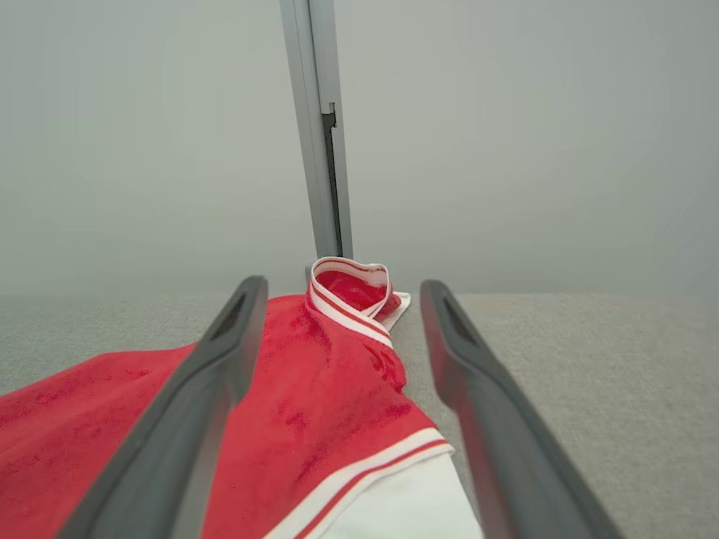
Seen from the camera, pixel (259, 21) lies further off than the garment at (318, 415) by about 299 millimetres.
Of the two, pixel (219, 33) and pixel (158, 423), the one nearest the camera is pixel (158, 423).
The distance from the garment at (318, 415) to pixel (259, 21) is 524 millimetres.
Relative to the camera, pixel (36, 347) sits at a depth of 343 millimetres.
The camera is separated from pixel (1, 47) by 563 millimetres.
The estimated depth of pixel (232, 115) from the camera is 579 millimetres.
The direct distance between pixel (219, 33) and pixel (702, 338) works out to 640 millimetres.
